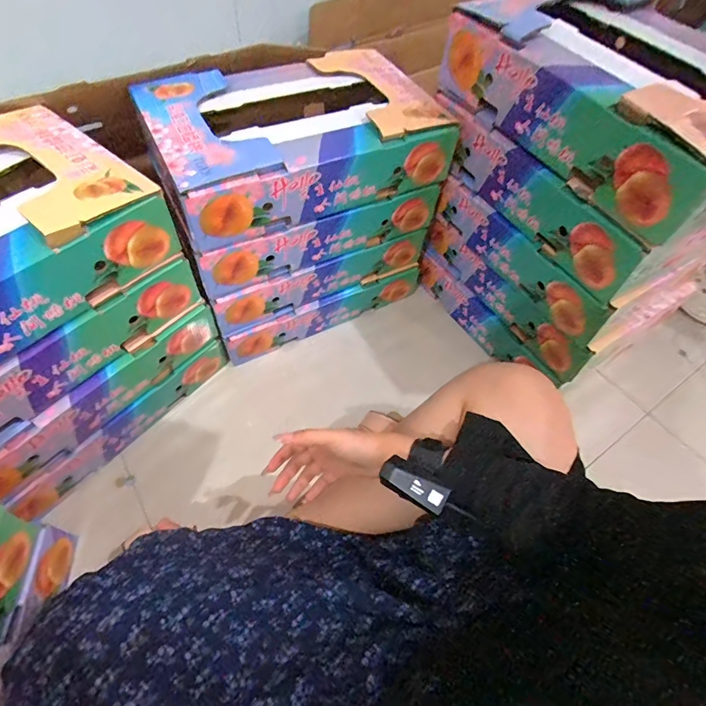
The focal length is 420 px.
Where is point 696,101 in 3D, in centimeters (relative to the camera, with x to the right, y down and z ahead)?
(33.4, -24.4, 41.2)

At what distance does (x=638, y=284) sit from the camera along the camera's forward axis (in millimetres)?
531

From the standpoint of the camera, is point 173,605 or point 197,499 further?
point 197,499

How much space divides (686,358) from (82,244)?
40.96 inches

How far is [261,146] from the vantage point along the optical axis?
1.733 ft

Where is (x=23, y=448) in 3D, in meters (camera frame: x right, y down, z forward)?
(-0.408, 0.119, 0.525)

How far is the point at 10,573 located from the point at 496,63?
2.712 ft

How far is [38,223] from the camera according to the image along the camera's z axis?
16.51 inches

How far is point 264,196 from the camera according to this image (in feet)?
1.75

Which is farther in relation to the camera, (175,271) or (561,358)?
(561,358)

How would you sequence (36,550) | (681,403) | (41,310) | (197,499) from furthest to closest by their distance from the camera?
(681,403), (197,499), (36,550), (41,310)

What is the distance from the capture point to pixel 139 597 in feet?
1.31

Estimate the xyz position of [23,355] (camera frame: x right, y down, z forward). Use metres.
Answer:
(-0.362, 0.003, 0.465)

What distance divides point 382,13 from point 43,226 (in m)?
0.77

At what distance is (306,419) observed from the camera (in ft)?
2.52

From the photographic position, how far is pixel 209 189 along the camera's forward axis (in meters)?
0.49

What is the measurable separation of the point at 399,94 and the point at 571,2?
23.3cm

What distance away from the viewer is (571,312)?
58.9 cm

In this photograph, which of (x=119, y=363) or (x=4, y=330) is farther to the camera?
(x=119, y=363)

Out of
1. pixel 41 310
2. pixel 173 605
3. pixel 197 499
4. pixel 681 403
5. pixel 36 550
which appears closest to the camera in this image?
pixel 173 605

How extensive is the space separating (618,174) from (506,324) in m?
0.34

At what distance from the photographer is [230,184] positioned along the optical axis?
50.0cm

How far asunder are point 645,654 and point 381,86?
716 mm
